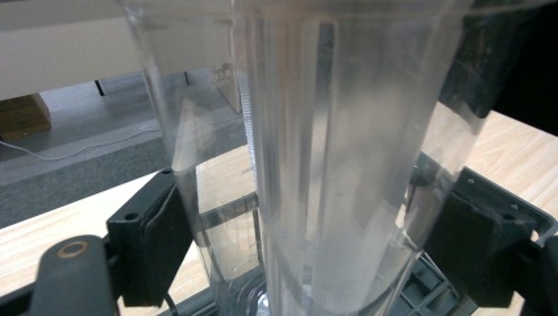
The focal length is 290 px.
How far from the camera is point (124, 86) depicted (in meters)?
1.921

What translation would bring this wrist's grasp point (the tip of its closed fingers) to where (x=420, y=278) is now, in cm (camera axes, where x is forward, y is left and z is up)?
(7.6, -8.5, -7.3)

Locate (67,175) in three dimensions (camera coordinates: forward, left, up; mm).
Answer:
(1253, 935, -77)

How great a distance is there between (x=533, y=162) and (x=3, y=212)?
5.158 feet

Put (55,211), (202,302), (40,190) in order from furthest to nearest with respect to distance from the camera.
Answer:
1. (40,190)
2. (55,211)
3. (202,302)

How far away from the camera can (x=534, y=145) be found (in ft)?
1.100

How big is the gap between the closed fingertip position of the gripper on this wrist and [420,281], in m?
0.135

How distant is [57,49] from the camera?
3.666ft

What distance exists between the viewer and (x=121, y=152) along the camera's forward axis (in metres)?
1.385

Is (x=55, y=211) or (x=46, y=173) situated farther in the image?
(x=46, y=173)

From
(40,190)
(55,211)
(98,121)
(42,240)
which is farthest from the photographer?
(98,121)

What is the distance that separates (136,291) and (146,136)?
5.148 feet

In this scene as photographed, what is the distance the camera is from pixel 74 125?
1551 millimetres

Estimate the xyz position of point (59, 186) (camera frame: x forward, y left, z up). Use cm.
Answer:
(120.3, 93.1, -11.9)

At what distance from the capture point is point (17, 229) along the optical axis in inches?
9.92

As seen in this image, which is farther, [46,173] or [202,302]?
[46,173]

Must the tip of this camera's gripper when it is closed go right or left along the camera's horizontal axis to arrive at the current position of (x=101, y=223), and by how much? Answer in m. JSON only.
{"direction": "left", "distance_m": 0.170}

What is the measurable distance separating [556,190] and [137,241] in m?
0.374

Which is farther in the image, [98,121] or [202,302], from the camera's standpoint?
[98,121]

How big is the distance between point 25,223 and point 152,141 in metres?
1.271

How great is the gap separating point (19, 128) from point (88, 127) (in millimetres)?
312

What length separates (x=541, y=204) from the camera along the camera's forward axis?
0.266m

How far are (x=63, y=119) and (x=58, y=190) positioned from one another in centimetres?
62.3

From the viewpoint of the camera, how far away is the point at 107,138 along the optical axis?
146.3 centimetres

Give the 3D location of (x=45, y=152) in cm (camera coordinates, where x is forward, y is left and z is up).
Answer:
(137.7, 113.7, 3.0)

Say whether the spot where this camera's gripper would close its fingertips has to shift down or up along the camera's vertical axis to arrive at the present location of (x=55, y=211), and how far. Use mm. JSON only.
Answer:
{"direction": "down", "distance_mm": 43}

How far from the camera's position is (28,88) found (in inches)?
45.16
